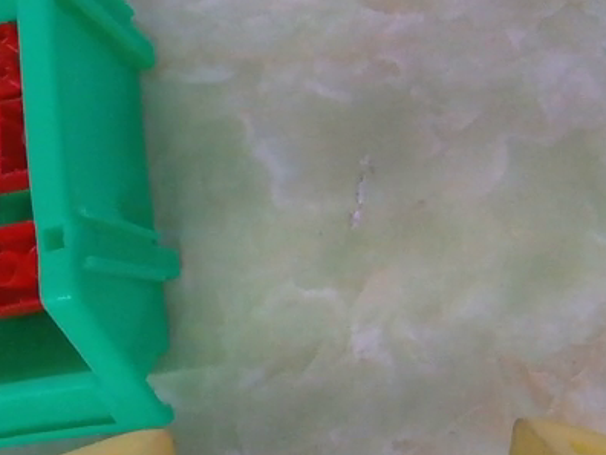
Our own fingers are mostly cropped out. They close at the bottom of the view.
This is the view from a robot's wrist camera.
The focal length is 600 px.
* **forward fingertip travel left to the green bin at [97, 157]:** 116 mm
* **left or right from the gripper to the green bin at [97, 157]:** Left
